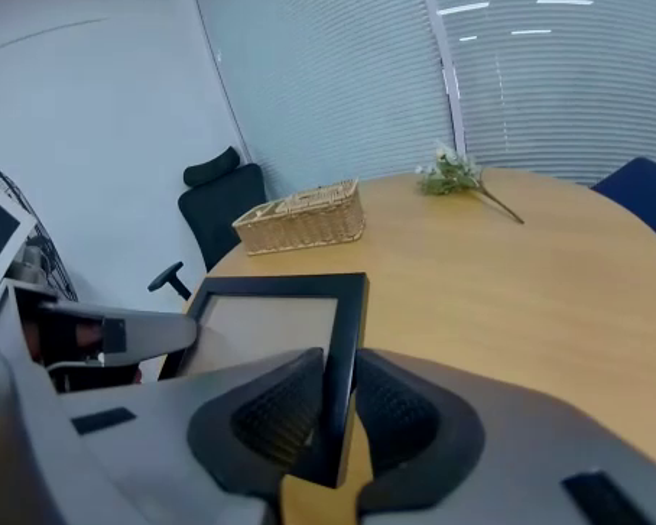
### Is the spot at pixel (477, 198) less than 80 centimetres away from where the picture was taken?
Yes.

### Which one is closer up, the spot at pixel (253, 132) or the spot at pixel (175, 349)?
The spot at pixel (175, 349).

### how much further is the spot at pixel (234, 143) than the spot at pixel (289, 248) from the cam
57.6 centimetres.

### does the spot at pixel (428, 391) exceed 4.2 centimetres in distance from the camera
Yes.

### depth from camera for the spot at pixel (503, 172)
49.3 centimetres.

### The spot at pixel (175, 349) is how far from the spot at pixel (428, 391)?
14.8 centimetres.

### How long would a straight line from the spot at pixel (234, 143) to the spot at pixel (289, 248) be?
95.2 centimetres.

